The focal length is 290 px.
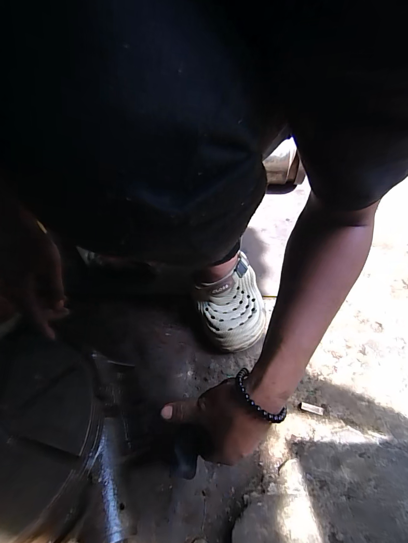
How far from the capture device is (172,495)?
39.3 cm

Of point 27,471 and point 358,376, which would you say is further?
point 358,376

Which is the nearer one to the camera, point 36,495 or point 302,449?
point 36,495

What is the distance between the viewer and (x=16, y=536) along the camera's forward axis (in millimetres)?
288

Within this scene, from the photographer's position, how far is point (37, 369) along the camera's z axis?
402 millimetres

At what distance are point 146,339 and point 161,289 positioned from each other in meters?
0.115

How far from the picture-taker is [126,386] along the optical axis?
18.57 inches

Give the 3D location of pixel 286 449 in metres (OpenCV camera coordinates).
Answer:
(0.119, 0.257, 0.420)

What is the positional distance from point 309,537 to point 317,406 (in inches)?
6.25

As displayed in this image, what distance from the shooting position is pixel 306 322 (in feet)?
0.927

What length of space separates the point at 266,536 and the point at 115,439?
0.221 meters

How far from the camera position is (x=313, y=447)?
41.6 centimetres

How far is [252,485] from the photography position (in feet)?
1.289

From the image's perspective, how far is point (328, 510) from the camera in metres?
0.364

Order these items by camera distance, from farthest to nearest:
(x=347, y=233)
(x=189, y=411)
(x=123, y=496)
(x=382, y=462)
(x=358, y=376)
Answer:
(x=358, y=376)
(x=382, y=462)
(x=123, y=496)
(x=189, y=411)
(x=347, y=233)

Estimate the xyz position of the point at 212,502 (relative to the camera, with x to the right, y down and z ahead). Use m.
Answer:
(0.011, 0.307, 0.387)

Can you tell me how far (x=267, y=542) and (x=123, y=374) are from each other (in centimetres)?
29.2

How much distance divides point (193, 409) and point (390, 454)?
0.987ft

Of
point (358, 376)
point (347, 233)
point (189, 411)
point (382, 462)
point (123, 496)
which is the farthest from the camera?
point (358, 376)

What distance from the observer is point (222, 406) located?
29.0cm

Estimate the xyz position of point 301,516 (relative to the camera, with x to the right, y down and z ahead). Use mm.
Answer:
(121, 303, 359)

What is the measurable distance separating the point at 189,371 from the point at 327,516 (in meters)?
0.263
